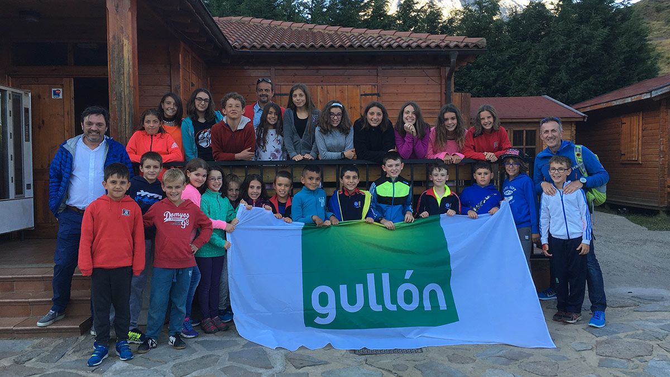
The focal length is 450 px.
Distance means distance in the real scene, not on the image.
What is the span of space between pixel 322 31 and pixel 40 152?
7303mm

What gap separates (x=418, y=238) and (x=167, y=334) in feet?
7.95

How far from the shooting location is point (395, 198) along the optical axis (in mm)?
4297

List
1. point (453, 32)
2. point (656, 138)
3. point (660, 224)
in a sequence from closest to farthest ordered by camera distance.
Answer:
point (660, 224)
point (656, 138)
point (453, 32)

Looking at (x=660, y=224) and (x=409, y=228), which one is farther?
(x=660, y=224)

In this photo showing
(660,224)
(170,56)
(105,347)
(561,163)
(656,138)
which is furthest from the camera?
(656,138)

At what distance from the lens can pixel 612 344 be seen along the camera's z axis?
3662 millimetres

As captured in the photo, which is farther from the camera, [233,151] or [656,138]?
[656,138]

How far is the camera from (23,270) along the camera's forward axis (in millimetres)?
4559

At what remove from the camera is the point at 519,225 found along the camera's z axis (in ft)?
14.8

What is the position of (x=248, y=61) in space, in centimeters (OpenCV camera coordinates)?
(-178, -263, 920)

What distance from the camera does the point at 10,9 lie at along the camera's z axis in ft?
19.9

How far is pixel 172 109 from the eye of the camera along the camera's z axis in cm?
480

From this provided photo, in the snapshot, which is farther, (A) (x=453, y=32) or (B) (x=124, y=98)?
(A) (x=453, y=32)

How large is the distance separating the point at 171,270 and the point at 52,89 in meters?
4.86

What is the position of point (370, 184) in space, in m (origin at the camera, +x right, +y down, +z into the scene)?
(0.41, -0.05, 5.12)

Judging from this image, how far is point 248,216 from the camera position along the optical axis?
4082 millimetres

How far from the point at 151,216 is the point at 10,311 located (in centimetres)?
183

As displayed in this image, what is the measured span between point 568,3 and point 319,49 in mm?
19089

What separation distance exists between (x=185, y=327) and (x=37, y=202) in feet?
14.4

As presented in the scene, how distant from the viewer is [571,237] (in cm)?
414

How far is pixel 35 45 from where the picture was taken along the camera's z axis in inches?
272

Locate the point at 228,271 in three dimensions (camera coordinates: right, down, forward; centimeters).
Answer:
(-95, 74, 399)
